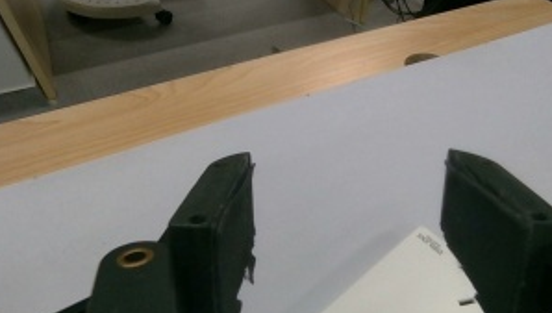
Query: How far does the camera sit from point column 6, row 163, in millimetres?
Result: 311 millimetres
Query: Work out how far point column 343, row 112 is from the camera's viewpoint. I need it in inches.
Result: 12.3 inches
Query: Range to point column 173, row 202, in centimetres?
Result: 25.7 centimetres
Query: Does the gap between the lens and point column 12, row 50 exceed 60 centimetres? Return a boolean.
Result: true
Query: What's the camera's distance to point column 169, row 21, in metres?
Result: 1.709 metres
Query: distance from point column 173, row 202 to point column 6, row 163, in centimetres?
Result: 14.7 centimetres
